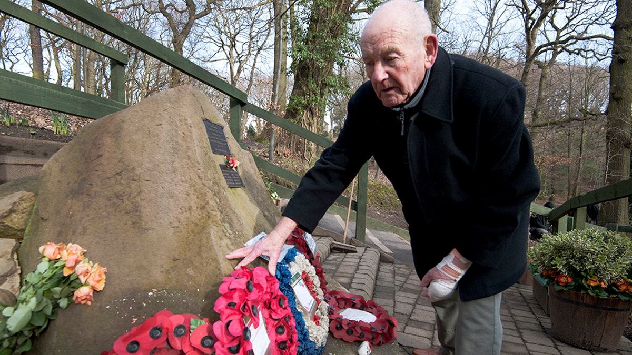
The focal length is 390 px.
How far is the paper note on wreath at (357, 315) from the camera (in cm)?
235.4
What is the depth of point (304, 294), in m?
1.94
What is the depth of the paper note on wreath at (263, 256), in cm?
193.9
